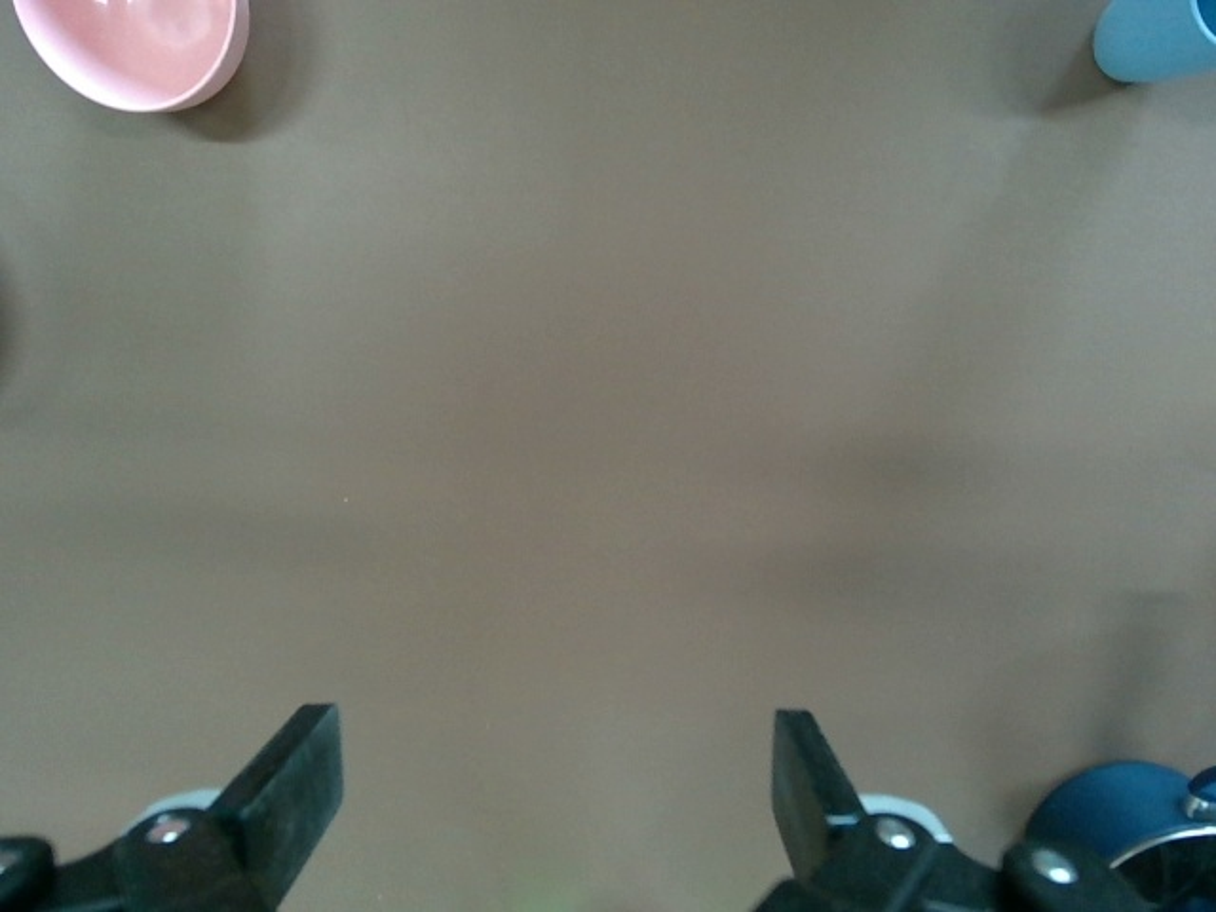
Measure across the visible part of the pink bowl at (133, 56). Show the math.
True span: about 12.1 cm
Opposite edges: (40, 56), (242, 56)
Span in pixels = 242 - 40 = 202 px
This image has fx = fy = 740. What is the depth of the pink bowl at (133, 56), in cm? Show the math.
Depth = focal length * true span / span in pixels = 740 * 12.1 / 202 = 44.3 cm
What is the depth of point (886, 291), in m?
0.512
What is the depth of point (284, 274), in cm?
52.3
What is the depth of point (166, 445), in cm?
55.6
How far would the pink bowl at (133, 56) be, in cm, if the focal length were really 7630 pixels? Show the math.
Depth = focal length * true span / span in pixels = 7630 * 12.1 / 202 = 457.0 cm
